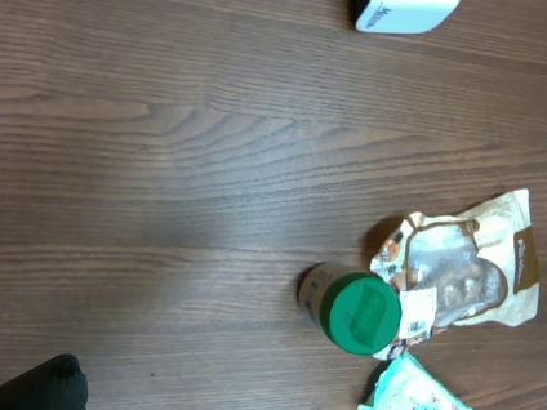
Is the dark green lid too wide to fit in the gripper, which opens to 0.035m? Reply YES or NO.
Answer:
YES
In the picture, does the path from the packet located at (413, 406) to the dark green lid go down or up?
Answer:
up
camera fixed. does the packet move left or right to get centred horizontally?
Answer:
left
